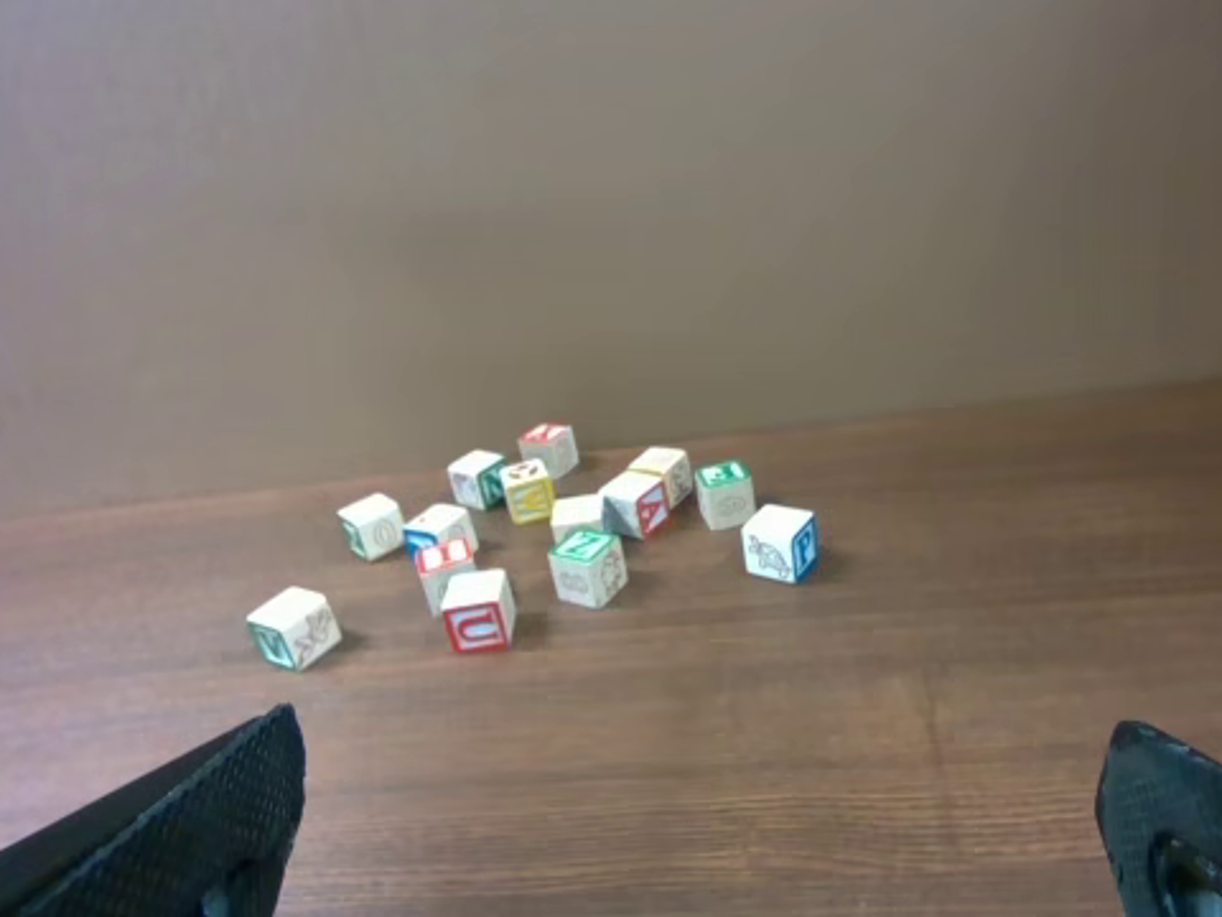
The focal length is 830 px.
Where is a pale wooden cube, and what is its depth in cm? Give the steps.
Location: (294, 627)
Edge pixels: (260, 652), (328, 606)
Apparent size = √((328 - 260)² + (652 - 606)²) = 82 px
Actual size ≈ 4.2 cm
Depth = focal length × actual size / apparent size = 830 × 4.2 / 82 = 42.5 cm
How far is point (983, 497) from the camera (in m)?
0.501
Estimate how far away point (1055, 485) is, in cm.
50.6
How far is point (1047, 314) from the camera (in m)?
0.599
